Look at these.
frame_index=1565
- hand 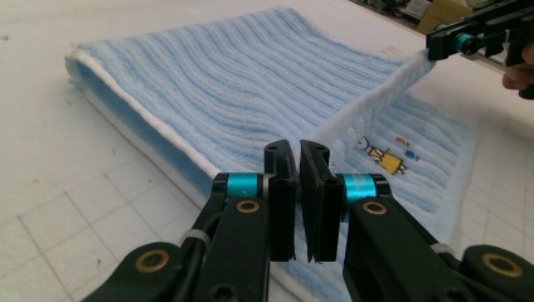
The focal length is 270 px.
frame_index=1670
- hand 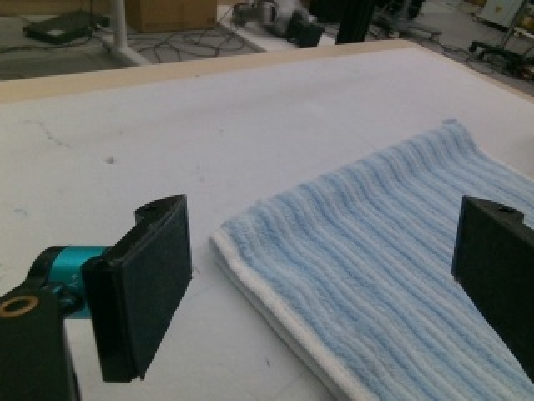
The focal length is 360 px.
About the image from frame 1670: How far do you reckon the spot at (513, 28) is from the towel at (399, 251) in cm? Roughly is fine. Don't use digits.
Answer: four hundred twenty-seven centimetres
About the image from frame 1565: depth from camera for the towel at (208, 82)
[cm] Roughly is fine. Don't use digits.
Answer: twenty-three centimetres
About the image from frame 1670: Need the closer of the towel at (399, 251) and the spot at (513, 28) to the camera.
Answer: the towel at (399, 251)
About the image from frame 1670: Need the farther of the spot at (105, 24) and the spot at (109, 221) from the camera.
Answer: the spot at (105, 24)
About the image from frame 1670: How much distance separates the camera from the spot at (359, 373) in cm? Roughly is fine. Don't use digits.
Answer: fifteen centimetres
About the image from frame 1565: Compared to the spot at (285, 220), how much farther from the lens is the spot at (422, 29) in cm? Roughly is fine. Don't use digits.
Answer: two hundred sixty centimetres
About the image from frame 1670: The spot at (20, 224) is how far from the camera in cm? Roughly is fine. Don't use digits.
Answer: nineteen centimetres
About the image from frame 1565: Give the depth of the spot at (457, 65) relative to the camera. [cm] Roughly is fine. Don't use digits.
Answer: forty-one centimetres
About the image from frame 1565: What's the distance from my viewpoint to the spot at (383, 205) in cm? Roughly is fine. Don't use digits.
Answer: seven centimetres
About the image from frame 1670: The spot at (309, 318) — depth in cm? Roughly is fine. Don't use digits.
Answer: seventeen centimetres
